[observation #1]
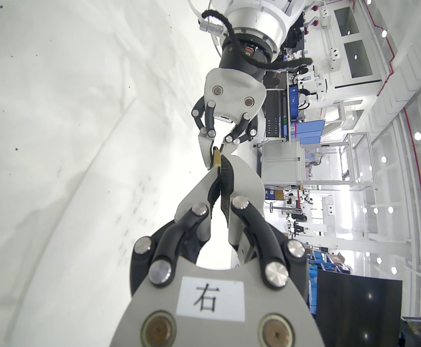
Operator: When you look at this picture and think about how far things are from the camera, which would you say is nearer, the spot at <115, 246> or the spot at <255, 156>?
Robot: the spot at <115, 246>
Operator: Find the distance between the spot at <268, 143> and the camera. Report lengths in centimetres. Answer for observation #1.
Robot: around 319.5 cm
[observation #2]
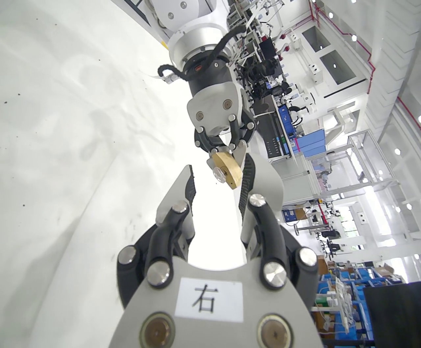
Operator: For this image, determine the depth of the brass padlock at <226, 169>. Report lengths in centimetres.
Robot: around 17.9 cm
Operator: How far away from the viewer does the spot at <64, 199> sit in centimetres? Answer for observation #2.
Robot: around 19.0 cm
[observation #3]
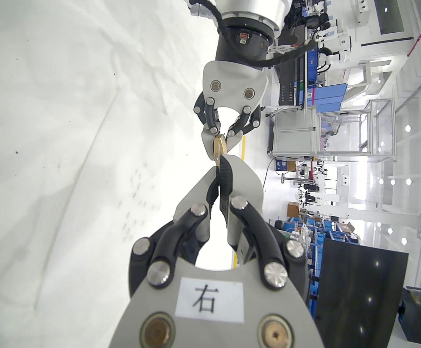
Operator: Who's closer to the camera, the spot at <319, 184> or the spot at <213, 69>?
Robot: the spot at <213, 69>
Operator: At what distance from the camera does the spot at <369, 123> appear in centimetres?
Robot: around 230.1 cm
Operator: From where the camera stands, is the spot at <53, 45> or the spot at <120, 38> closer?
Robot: the spot at <53, 45>
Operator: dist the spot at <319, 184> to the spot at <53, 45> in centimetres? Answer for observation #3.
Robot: around 755.6 cm
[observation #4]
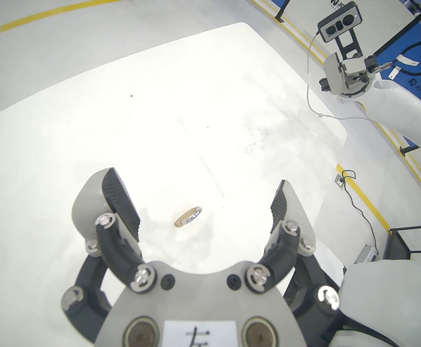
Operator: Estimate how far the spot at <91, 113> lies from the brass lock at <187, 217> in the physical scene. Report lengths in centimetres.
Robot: around 25.3 cm
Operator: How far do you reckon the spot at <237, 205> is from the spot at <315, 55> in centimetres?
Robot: around 315.5 cm
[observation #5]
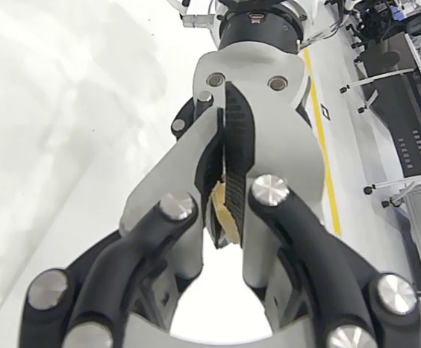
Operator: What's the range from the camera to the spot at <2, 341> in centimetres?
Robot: around 23.8 cm
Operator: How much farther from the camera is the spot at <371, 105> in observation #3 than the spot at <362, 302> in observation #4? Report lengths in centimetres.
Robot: 190.2 cm
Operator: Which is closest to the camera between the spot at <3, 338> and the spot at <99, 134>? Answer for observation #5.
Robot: the spot at <3, 338>
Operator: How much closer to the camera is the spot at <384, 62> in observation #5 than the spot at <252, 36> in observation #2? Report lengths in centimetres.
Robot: 79.5 cm
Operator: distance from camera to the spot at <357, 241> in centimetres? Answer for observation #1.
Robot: around 525.6 cm
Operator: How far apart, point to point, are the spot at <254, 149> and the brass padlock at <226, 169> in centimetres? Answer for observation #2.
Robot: around 330.7 cm
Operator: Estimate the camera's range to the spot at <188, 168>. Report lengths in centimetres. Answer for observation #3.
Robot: around 32.7 cm
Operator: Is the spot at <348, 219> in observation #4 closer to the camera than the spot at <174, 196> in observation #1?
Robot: no
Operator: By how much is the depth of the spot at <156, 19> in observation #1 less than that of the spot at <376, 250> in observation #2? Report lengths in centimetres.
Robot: 442.1 cm
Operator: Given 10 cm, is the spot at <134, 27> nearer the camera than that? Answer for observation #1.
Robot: no
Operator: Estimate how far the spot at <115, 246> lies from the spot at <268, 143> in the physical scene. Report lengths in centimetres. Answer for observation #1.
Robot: around 333.5 cm
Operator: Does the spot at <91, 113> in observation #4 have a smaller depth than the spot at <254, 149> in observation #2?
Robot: yes
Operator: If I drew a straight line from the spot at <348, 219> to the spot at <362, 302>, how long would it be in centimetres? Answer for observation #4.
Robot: around 146.6 cm
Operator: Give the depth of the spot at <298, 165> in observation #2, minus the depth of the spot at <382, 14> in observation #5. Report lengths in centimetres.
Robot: -122.1 cm
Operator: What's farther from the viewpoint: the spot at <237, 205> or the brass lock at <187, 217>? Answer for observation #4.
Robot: the spot at <237, 205>
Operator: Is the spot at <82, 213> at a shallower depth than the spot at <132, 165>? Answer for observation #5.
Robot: yes
